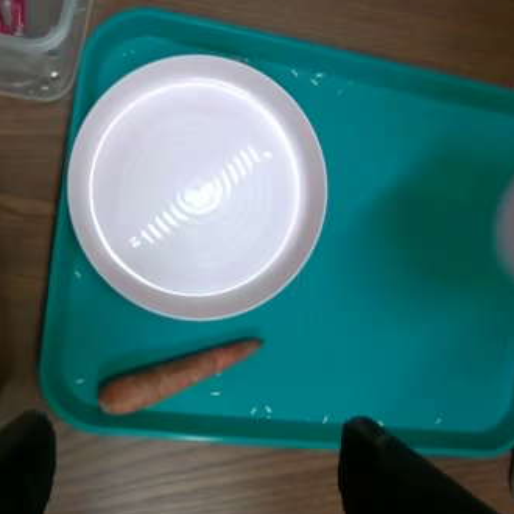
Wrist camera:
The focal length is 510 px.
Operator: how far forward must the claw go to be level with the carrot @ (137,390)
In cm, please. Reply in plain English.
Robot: The carrot @ (137,390) lies ahead of the gripper tips, along the gripper axis, by 20.8 cm.
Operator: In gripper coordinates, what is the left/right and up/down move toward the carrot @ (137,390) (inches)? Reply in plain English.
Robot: The sideways and vertical offset from the gripper's axis to the carrot @ (137,390) is 1.7 in to the left and 6.7 in down.
